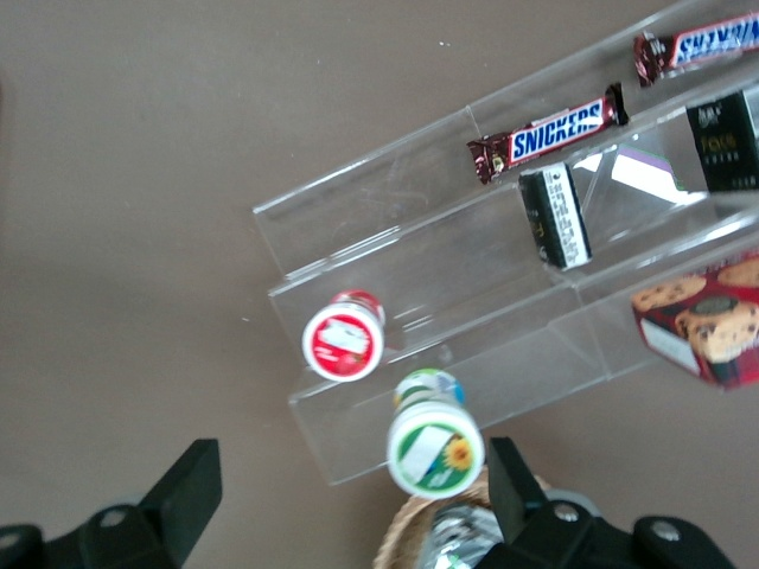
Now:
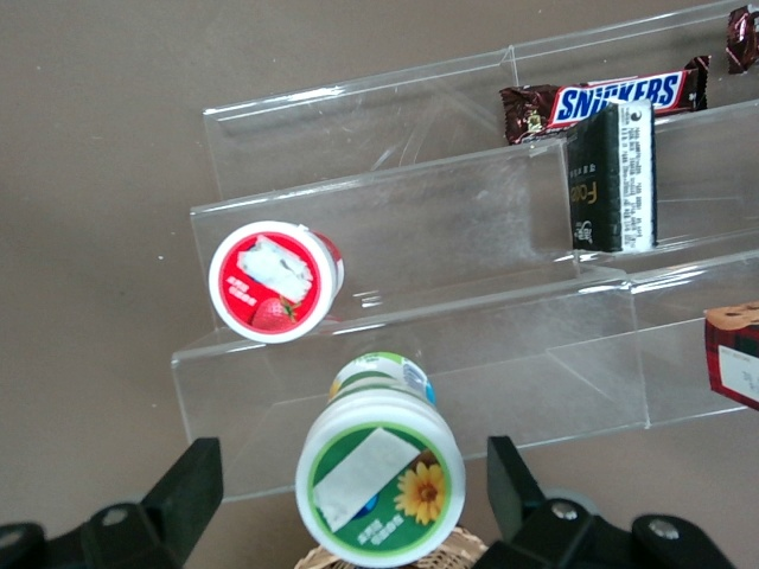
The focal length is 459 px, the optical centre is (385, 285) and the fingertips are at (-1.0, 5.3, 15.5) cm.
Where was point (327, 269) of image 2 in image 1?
[375, 327]
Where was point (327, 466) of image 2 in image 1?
[404, 450]
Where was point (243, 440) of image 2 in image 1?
[346, 440]
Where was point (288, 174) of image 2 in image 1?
[325, 242]
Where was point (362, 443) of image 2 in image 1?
[420, 435]
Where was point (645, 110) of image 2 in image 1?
[562, 171]
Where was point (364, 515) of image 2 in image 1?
[430, 472]
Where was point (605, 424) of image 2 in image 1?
[579, 383]
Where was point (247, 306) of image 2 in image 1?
[332, 362]
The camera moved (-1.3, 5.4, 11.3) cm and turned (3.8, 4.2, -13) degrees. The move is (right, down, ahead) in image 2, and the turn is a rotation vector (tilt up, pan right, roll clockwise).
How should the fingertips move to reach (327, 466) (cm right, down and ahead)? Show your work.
Same point in image 1: (404, 450)
Lens distortion: small, but the parallax is too slight for a reliable depth
Estimated depth ~ 14.1 cm
Right of the camera = (x - centre x) * depth / focal length = (327 - 385) * 14.1 / 459 = -1.8 cm
Down from the camera = (y - centre y) * depth / focal length = (466 - 285) * 14.1 / 459 = 5.6 cm
From the fingertips = (right, down, depth) - fingertips = (-1.8, 5.6, 14.1) - (-1.0, 5.3, 15.5) = (-0.8, 0.3, -1.4) cm
If I closed now, would that point be between the fingertips? yes
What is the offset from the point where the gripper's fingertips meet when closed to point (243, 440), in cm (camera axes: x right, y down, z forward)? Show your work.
Same point in image 1: (346, 440)
Lens distortion: small
Corrected for the turn = (346, 440) rotated by (-3.8, -4.2, 13) degrees = (272, 459)
Disparity in x = 272 - 243 = 29 px
Pixels from centre = 272 - 385 = -113 px
Depth = (focal length * move right - pixels from centre * move ahead) / disparity = (459 * (-1.3) - (-113) * 11.3) / 29 = (-596.7 - (-1276.9)) / 29 = 680.2 / 29 = 23.5 cm
Right of the camera = (x - centre x) * depth / focal length = (243 - 385) * 23.5 / 459 = -7.3 cm
Down from the camera = (y - centre y) * depth / focal length = (440 - 285) * 23.5 / 459 = 7.9 cm
From the fingertips = (right, down, depth) - fingertips = (-7.3, 7.9, 23.5) - (-1.0, 5.3, 15.5) = (-6.3, 2.6, 8.0) cm
If I closed now, would that point be between the fingertips? no
